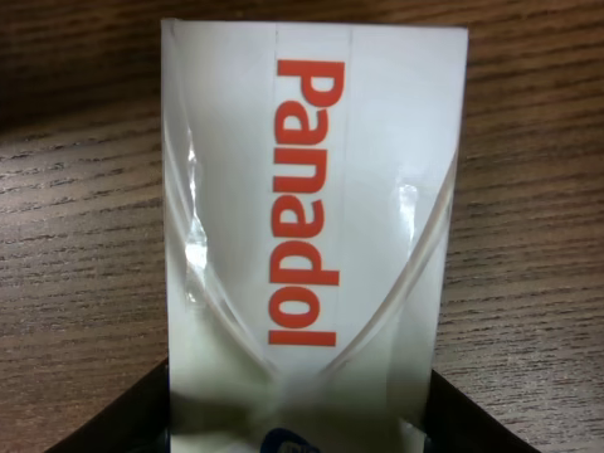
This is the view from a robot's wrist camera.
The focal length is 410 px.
1. i need the depth for the surface at (x=145, y=366)
A) 4.0 inches
B) 2.2 inches
A
2. Find the real distance, not the image one, between the surface at (x=281, y=66) and the surface at (x=352, y=57).
A) 2.0 inches
B) 1.0 inches
C) 0.4 inches
D) 4.3 inches
C
3. Farther one, the surface at (x=193, y=93) or the surface at (x=34, y=252)?
A) the surface at (x=34, y=252)
B) the surface at (x=193, y=93)
A
4. Between the surface at (x=223, y=244) and the surface at (x=193, y=93), how far is it?
A) 1.7 inches
B) 0.3 inches
C) 1.0 inches
D) 0.5 inches
C
5. the surface at (x=223, y=244) further than 1 inch from cam
A) No
B) Yes
B
6. What distance separates the surface at (x=281, y=66) from the camera?
A) 1.7 inches
B) 2.5 inches
B
7. Tell me the distance from the camera to the surface at (x=352, y=57).
A) 0.6 inches
B) 0.3 inches
C) 1.3 inches
D) 2.5 inches
D
8. From the camera, how far is the surface at (x=356, y=98)?
A) 1.4 inches
B) 2.6 inches
C) 8.5 inches
D) 4.7 inches
B
